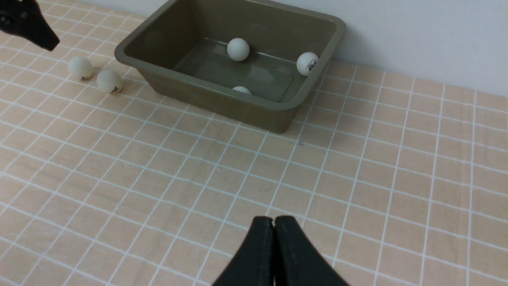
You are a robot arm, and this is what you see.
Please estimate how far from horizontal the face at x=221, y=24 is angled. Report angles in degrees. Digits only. 88
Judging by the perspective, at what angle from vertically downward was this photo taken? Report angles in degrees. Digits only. 40
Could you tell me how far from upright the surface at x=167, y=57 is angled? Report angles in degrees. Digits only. 9
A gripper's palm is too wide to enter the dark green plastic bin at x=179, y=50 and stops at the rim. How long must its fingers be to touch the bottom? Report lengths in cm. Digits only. 9.3
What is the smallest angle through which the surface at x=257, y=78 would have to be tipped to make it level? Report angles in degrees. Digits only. 1
